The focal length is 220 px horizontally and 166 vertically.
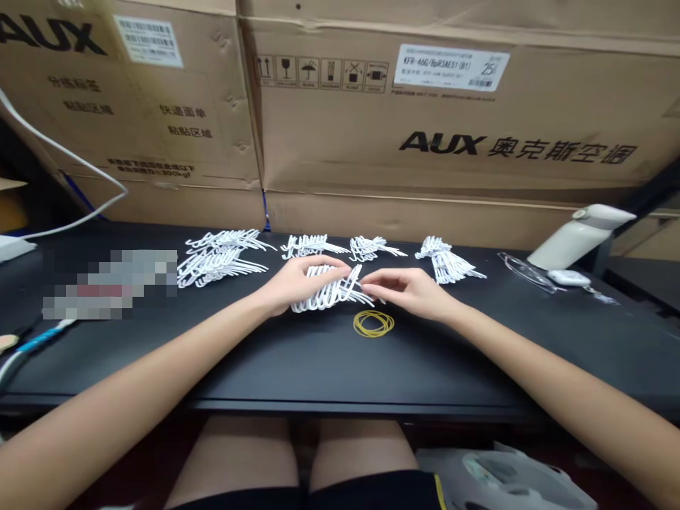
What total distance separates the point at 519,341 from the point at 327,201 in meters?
0.411

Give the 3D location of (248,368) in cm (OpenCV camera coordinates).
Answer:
(-10.5, 17.3, 25.4)

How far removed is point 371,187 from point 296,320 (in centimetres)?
34.3

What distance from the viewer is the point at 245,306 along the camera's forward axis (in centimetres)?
23.0

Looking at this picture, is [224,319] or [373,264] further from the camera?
[373,264]

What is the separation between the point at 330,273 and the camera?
0.268 m

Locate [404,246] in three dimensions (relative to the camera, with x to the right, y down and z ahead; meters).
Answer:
(0.146, -0.026, 0.501)

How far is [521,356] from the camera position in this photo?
21.7 cm

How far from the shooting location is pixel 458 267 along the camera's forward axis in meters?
0.379

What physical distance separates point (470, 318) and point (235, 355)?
0.918 ft

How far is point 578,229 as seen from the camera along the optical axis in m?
0.418

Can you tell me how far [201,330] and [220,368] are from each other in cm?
9.2

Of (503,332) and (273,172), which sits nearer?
(503,332)

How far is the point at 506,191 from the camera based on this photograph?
0.443 meters

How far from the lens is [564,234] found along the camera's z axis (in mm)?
437

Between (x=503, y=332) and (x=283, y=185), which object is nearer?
(x=503, y=332)

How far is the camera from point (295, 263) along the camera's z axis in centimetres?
28.3

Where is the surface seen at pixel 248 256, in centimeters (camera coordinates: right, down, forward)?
(-17.3, 0.3, 41.9)

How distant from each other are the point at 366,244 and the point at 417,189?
0.172m

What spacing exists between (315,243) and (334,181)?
16.0 centimetres

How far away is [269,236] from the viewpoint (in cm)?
53.8
